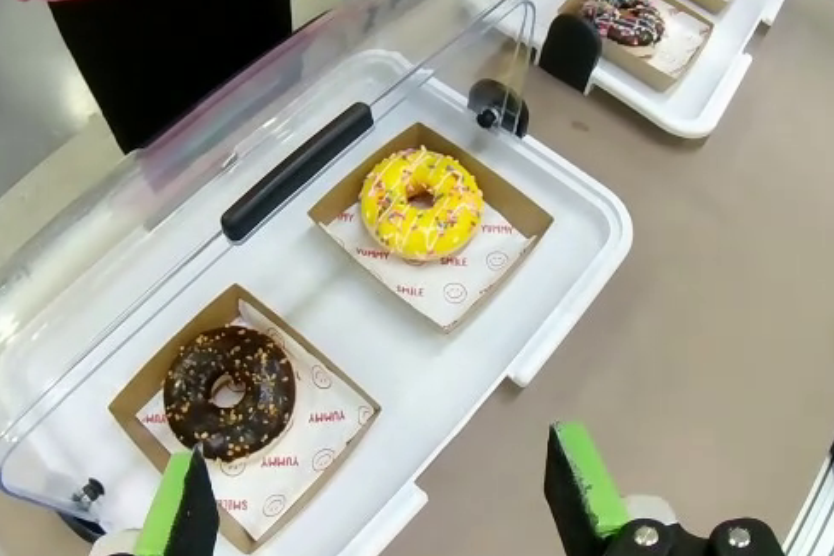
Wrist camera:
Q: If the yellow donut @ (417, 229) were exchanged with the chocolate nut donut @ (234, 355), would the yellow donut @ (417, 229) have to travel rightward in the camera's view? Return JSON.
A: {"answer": "no"}
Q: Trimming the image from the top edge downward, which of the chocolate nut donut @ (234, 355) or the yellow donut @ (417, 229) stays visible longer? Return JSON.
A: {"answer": "the chocolate nut donut"}
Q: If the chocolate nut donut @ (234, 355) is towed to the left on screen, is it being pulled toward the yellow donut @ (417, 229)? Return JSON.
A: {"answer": "no"}
